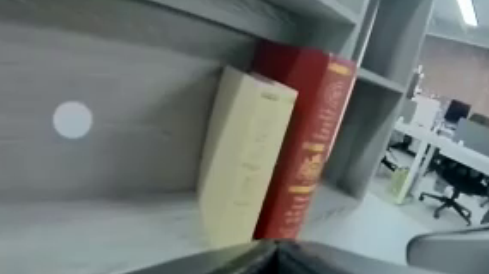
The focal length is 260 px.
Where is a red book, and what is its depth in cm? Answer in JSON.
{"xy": [304, 142], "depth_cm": 29.6}
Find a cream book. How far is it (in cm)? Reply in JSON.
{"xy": [247, 156], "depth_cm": 26.6}
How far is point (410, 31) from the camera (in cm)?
51.4
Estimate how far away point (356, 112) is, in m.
0.600
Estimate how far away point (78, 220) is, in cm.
25.8
